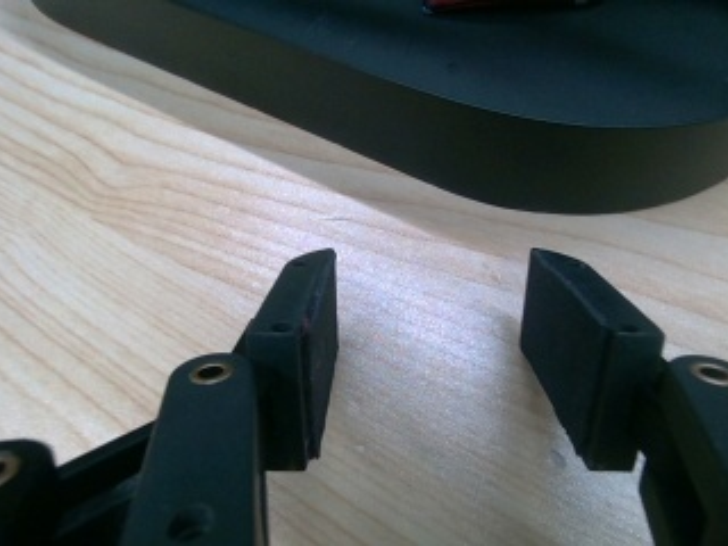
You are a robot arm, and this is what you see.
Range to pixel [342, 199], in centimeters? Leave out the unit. 13.2
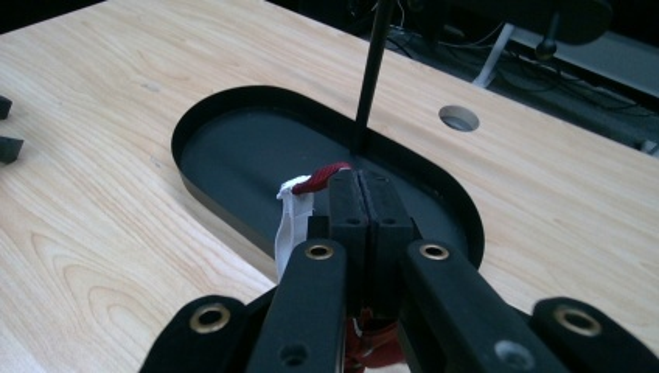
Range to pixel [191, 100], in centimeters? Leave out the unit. 38.8
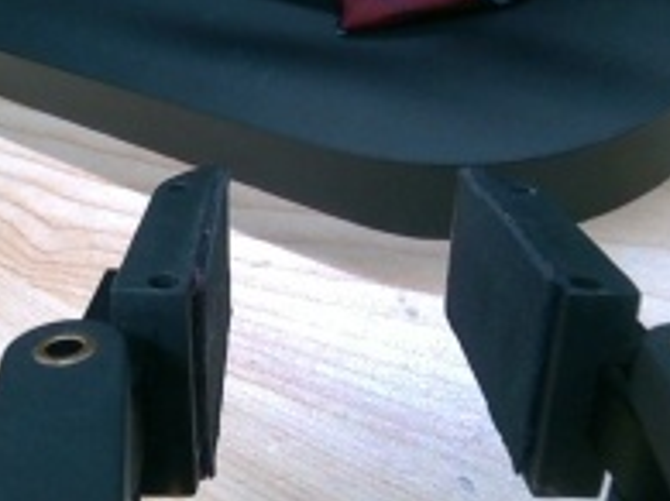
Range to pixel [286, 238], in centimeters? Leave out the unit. 20.0
